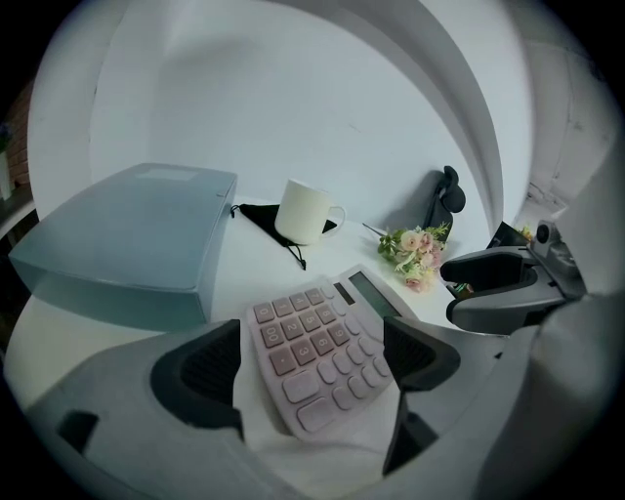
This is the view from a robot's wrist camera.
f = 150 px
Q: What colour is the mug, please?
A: Creamy white
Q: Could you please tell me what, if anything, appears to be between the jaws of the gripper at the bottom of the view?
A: A calculator
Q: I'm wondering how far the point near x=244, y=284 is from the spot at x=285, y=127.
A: 40.8 centimeters
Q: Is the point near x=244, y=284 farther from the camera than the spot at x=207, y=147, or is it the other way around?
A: the spot at x=207, y=147
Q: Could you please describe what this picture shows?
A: A wide-angle view from a gripper shows a white surface holding a calculator, a mug on a black pouch, a bunch of flowers and a translucent bluish box, with another gripper at the right.
